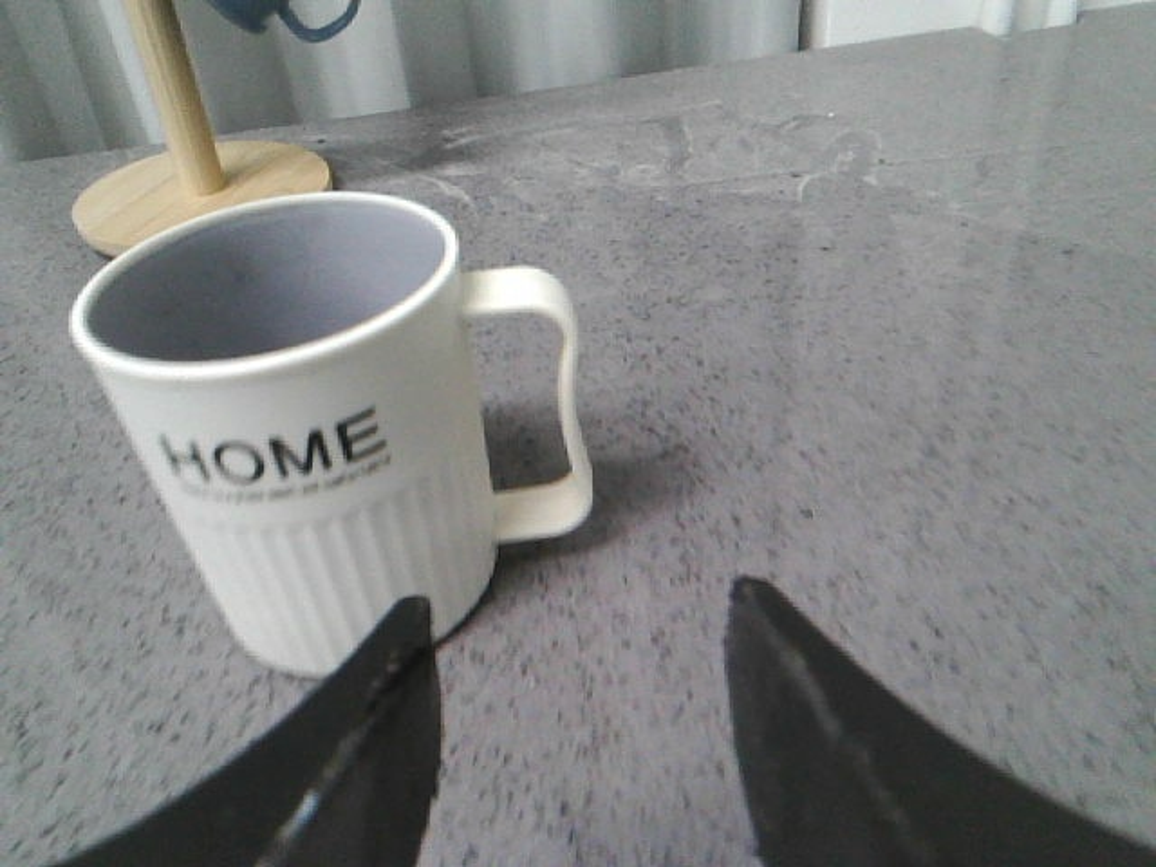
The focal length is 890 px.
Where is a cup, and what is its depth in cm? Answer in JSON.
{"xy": [266, 465], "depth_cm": 18.2}
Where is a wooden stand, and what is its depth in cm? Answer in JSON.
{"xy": [203, 176], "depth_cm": 44.7}
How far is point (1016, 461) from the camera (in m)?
0.275
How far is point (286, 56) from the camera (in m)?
0.582
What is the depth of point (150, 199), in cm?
45.2
